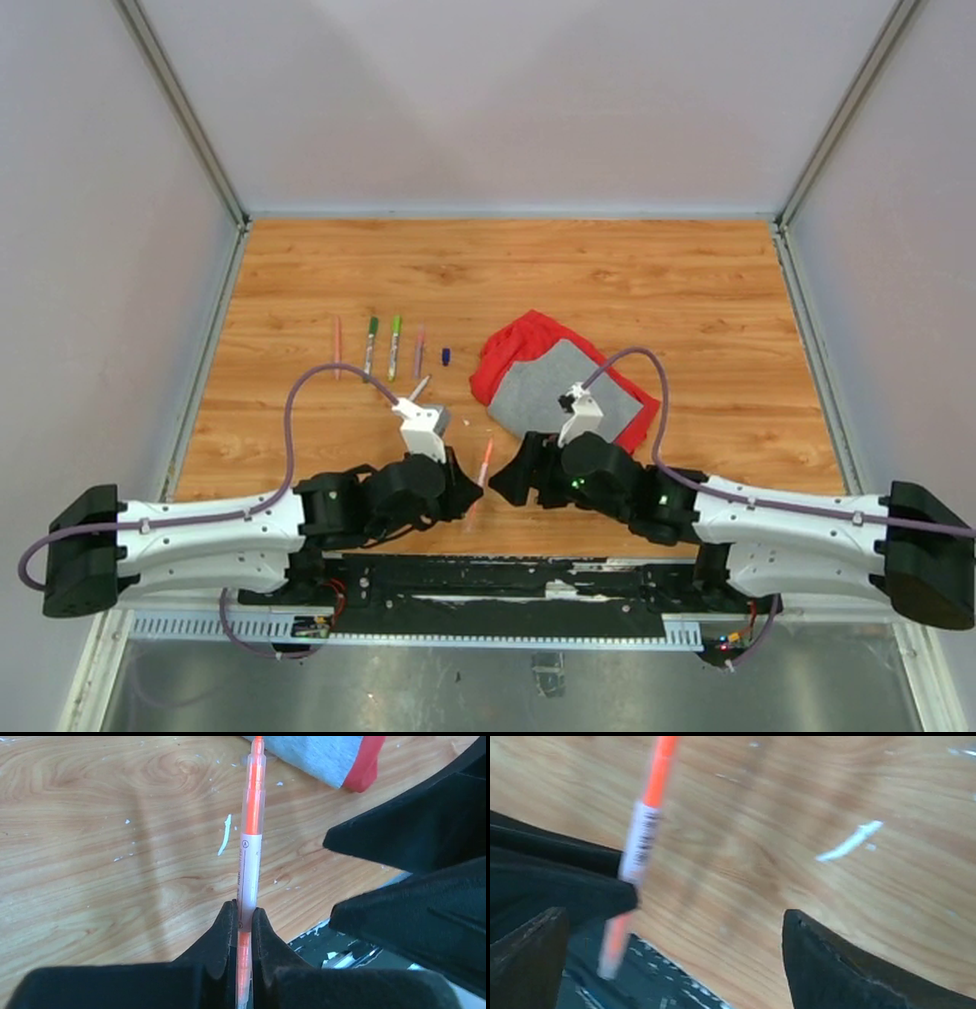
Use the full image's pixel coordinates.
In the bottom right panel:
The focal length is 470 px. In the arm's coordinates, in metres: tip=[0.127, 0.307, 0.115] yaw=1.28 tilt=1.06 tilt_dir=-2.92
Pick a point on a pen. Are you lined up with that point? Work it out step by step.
Pen: at (651, 801)
Spot straight below the gripper: (809, 897)
Error right in the picture ≈ -0.011 m
Error up in the picture ≈ 0.040 m
Picture right, in the arm's axes = (cos(yaw), sin(yaw)) = (cos(1.28), sin(1.28)) = (0.287, 0.958)
Picture up, in the arm's axes = (-sin(yaw), cos(yaw)) = (-0.958, 0.287)
Move = error right × picture right + error up × picture up = -0.011 × (0.287, 0.958) + 0.040 × (-0.958, 0.287) = (-0.041, 0.001) m
Target = tip + move = (0.127, 0.307) + (-0.041, 0.001) = (0.086, 0.308) m
Length of the move = √((-0.041)² + 0.001²) = 0.041 m
Lined up (within 0.02 m)? 0.041 ≥ 0.02, so no
